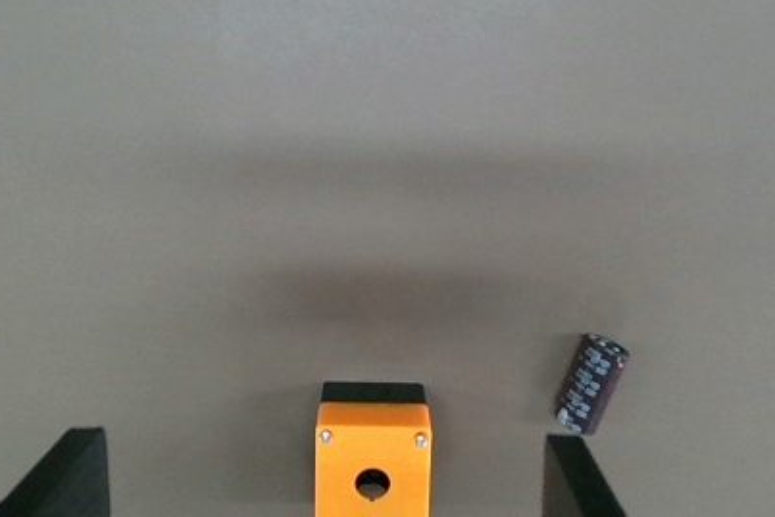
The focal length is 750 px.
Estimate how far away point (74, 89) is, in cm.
47.7
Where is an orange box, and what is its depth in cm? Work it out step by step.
Position in the image: (374, 427)
Opposite edges: (316, 461), (429, 461)
Size in pixels = 429 - 316 = 113 px
Real size ≈ 7.0 cm
Depth = focal length × real size / size in pixels = 750 × 7.0 / 113 = 46.5 cm
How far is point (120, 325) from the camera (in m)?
0.507
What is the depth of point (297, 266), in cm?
50.1
